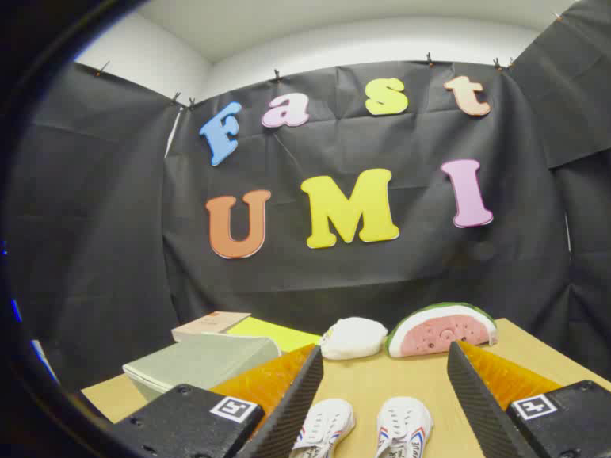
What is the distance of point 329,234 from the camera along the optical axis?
935 mm

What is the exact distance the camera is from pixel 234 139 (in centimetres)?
110.3

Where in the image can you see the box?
(200, 361)

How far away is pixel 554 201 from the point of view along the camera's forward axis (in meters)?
0.644

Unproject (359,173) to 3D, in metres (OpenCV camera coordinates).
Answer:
(0.193, -0.239, 0.927)

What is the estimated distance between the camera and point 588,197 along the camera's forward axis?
469mm

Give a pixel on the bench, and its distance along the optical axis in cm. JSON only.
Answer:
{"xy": [379, 381], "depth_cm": 43.5}

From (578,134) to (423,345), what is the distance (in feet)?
3.351

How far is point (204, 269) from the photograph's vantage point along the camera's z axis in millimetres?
1055

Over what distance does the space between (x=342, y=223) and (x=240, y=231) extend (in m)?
0.424

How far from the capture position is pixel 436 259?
0.817 metres

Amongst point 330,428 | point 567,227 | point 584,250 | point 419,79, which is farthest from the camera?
point 419,79

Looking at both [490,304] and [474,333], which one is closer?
[474,333]

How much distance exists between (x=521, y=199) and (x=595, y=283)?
508 mm

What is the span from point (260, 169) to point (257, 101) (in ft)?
1.446

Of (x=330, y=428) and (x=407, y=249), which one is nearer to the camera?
(x=330, y=428)

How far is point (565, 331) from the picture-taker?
0.560 metres

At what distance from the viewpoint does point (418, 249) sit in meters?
0.833

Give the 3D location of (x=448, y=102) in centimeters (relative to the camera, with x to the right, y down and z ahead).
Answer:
(56.5, -65.7, 85.5)
